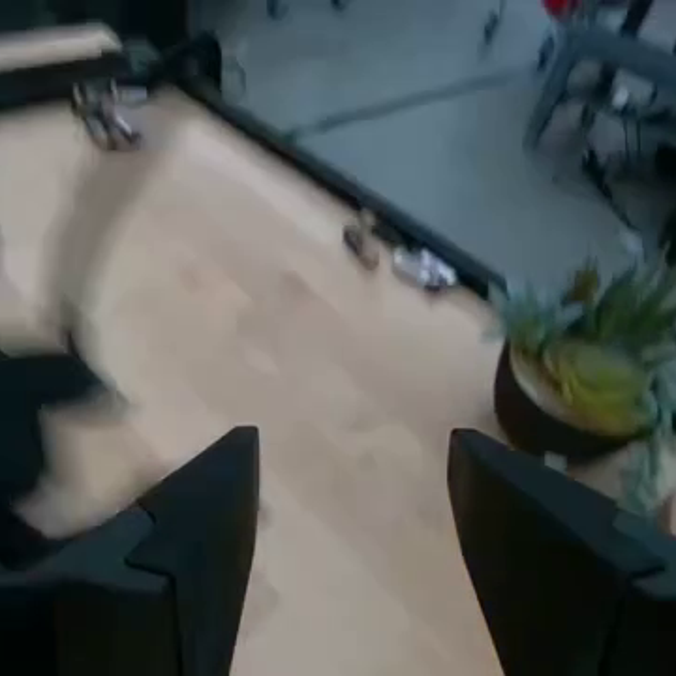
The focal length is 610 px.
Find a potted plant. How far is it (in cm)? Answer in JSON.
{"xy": [586, 400], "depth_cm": 34.2}
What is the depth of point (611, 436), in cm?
34.9
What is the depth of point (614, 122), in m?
2.895
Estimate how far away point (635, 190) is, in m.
2.609
